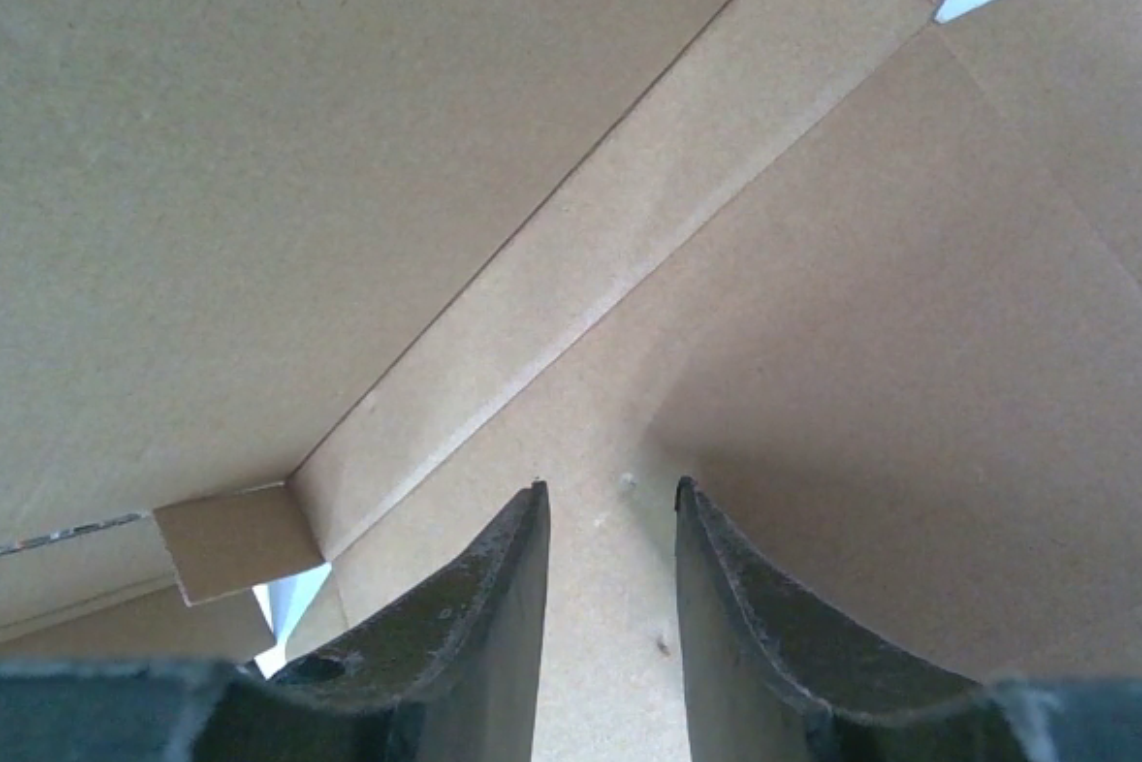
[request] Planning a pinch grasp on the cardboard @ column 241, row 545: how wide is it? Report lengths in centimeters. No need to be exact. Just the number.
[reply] 3
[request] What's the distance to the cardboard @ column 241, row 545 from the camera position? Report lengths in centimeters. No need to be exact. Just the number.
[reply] 22
